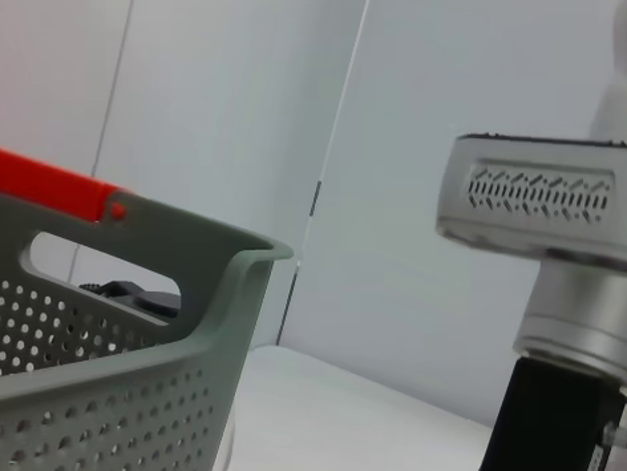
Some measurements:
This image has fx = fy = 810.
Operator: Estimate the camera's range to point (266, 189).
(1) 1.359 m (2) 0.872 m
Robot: (2) 0.872 m
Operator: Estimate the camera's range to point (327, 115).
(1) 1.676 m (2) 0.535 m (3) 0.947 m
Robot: (3) 0.947 m
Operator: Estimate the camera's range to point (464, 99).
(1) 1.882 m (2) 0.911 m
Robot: (2) 0.911 m
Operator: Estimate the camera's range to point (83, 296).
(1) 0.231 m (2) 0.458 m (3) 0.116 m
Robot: (2) 0.458 m
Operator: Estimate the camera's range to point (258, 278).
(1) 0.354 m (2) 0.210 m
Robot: (1) 0.354 m
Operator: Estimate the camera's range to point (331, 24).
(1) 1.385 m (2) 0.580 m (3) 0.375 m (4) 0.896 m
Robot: (4) 0.896 m
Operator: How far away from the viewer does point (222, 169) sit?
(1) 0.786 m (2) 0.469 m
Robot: (1) 0.786 m
